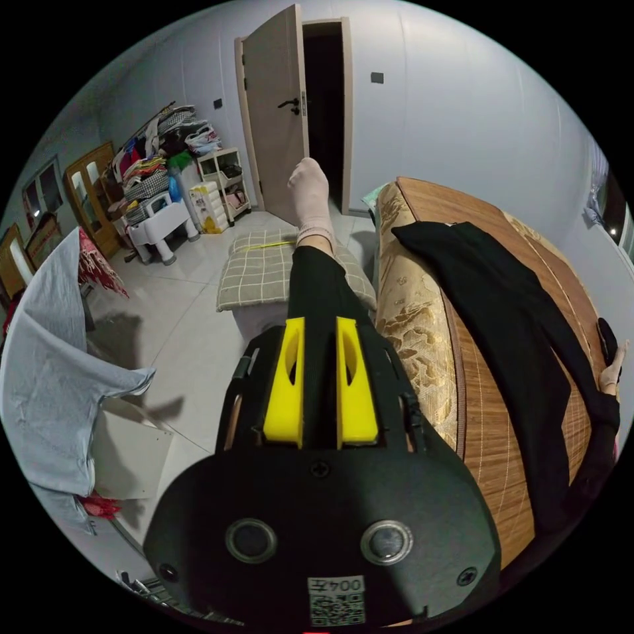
| sensor-to-surface at 181,386 distance | 0.902 metres |
| the surface at 237,192 depth estimate | 1.806 metres |
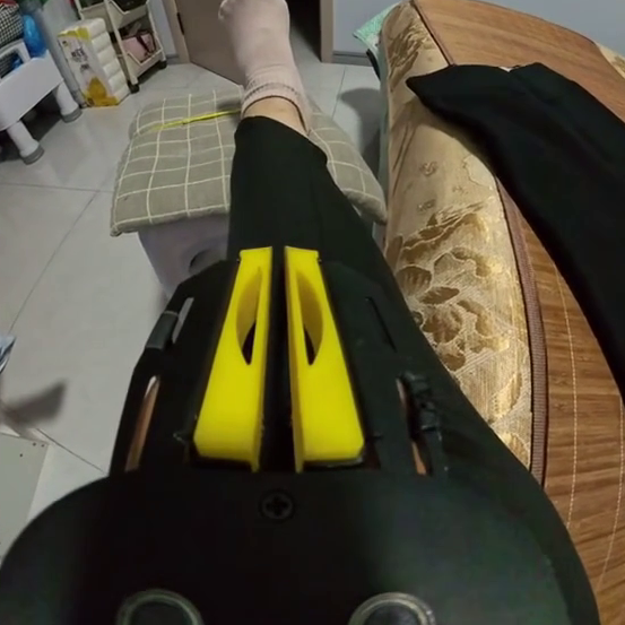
| sensor-to-surface at 174,67 distance | 1.739 metres |
| the surface at 213,6 depth estimate | 1.238 metres |
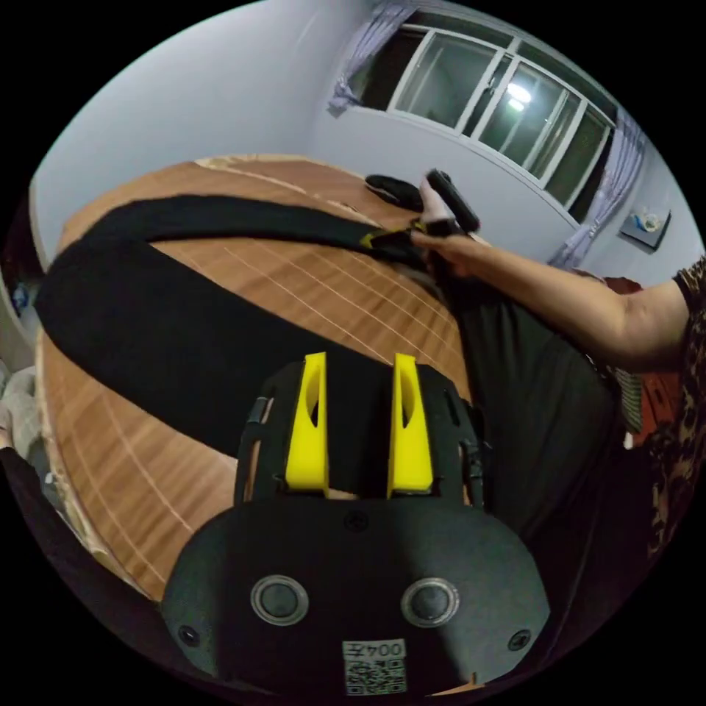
| sensor-to-surface at 471,351 distance | 0.348 metres |
| the surface at 193,282 depth estimate | 0.256 metres |
